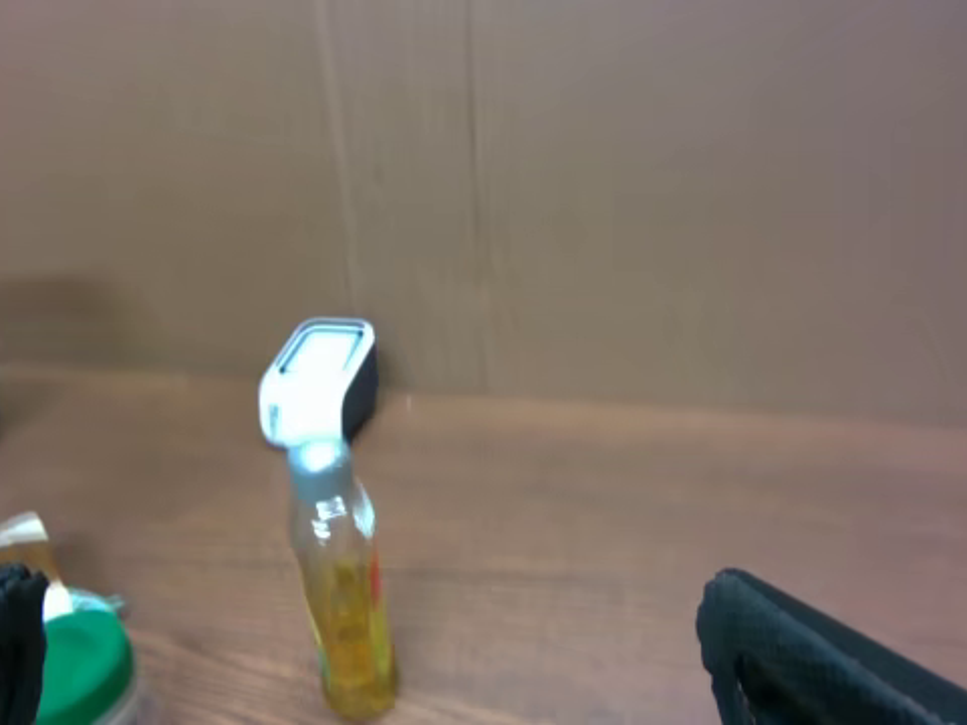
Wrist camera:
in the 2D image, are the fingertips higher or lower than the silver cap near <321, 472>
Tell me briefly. The fingertips are lower in the 2D image.
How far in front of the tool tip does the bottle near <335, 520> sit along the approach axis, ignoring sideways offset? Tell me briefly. 0.189 m from the fingertips.
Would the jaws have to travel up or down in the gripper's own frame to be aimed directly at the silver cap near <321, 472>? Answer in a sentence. It's down.
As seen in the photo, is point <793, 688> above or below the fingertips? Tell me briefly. In the photo, point <793, 688> is below the fingertips.
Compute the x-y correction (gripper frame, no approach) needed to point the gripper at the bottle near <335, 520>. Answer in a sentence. It's 0.028 m to the left and 0.135 m down.
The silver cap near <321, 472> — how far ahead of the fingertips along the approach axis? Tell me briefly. 0.193 m more.
